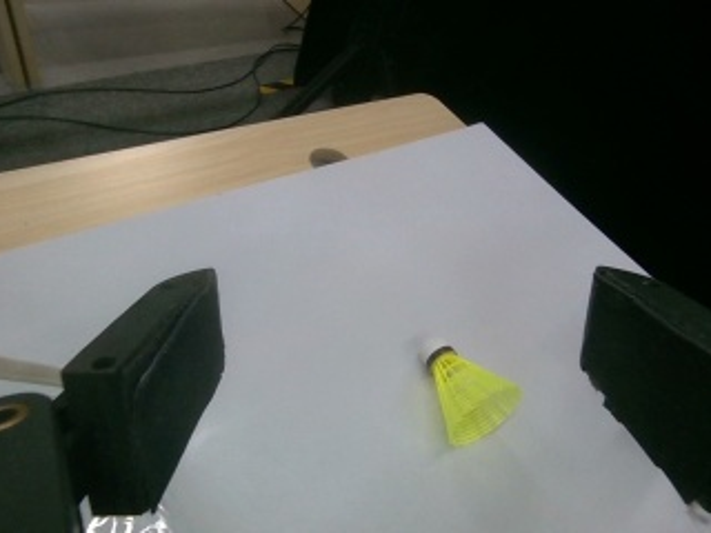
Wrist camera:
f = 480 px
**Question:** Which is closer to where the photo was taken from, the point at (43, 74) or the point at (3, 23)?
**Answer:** The point at (3, 23).

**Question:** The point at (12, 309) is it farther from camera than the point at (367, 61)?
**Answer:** Nope.

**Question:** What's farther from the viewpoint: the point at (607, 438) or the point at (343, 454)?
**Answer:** The point at (607, 438).

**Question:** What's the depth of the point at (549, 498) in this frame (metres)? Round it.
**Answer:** About 0.36 m.

